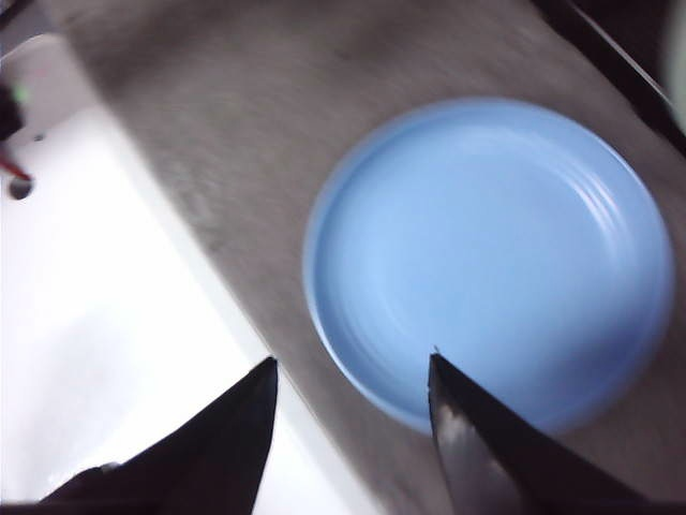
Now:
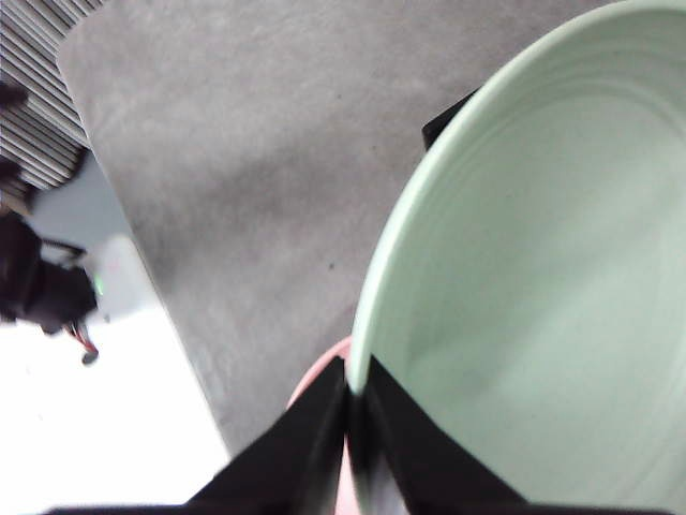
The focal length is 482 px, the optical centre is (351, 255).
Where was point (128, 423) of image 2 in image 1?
[81, 256]
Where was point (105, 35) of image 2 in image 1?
out of view
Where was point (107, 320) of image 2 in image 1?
[40, 137]
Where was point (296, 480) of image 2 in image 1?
on the gripper
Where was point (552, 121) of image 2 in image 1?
out of view
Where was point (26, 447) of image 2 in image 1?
out of view
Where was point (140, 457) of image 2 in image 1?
[103, 295]
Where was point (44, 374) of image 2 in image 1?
out of view
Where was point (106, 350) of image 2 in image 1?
[41, 171]
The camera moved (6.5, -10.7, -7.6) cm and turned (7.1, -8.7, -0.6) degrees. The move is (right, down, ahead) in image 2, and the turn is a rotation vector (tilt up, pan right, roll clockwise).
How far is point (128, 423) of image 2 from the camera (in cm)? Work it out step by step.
Match in image 1: (81, 256)
Lens distortion: small
Without the rotation = (81, 256) rotated by (-7.1, 8.7, 0.6) degrees = (168, 312)
Disparity in y = 312 − 423 = -111 px
Pixels from centre = 312 − 255 = 57 px
Depth = (focal length × move down − pixels from centre × move ahead) ÷ disparity = (482 × (-10.7) − 57 × (-7.6)) ÷ (-111) = (-5157.4 − (-433.2)) ÷ (-111) = -4724.2 ÷ (-111) = 42.6 cm
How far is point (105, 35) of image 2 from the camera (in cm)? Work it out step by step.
Match in image 1: out of view, so can't triangulate
Estimated depth ≈ 61.4 cm
